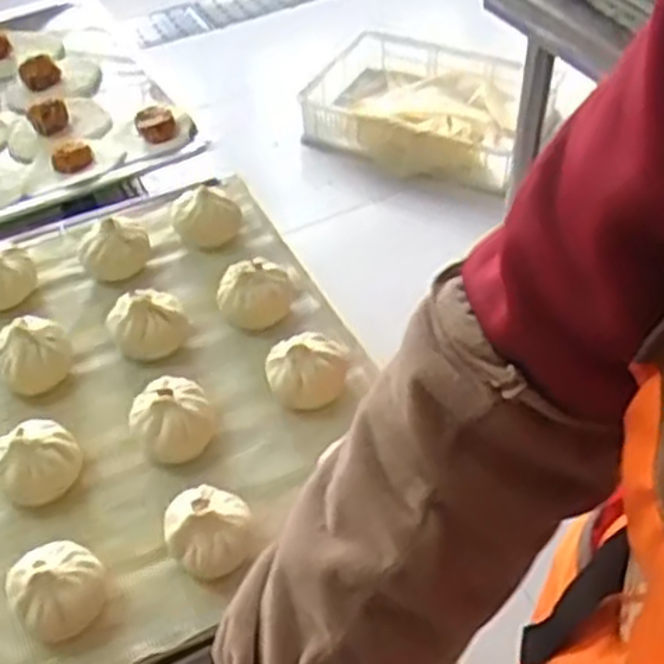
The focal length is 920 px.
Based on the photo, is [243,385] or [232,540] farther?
[243,385]

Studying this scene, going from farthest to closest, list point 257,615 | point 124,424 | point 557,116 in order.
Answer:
point 557,116
point 124,424
point 257,615

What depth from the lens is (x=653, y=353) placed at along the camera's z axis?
0.31 m

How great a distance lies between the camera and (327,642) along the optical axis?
0.39m

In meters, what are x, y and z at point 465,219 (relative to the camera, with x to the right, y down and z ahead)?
(0.341, -0.287, 2.372)

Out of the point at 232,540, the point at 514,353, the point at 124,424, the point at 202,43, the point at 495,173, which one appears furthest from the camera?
the point at 202,43

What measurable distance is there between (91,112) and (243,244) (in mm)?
312

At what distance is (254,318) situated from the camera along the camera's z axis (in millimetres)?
664

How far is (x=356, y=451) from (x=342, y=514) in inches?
1.12

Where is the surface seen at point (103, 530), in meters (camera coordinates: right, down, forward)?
(-0.145, 0.126, 0.575)

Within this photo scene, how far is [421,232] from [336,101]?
0.40 m

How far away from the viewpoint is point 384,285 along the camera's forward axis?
239.7 centimetres

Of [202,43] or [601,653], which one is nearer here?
[601,653]

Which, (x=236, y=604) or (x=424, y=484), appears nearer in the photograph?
(x=424, y=484)

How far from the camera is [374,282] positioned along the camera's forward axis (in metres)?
2.37

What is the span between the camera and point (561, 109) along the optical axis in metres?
1.41

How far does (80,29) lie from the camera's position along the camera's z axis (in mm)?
1063

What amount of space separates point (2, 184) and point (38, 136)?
0.09 meters

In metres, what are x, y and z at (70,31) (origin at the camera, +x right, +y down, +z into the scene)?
(-0.301, -0.345, 1.061)

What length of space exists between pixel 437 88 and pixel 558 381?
6.616 ft

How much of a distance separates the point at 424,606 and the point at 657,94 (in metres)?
0.23

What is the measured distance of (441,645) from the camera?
410 mm

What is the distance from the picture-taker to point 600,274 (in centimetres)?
30.7
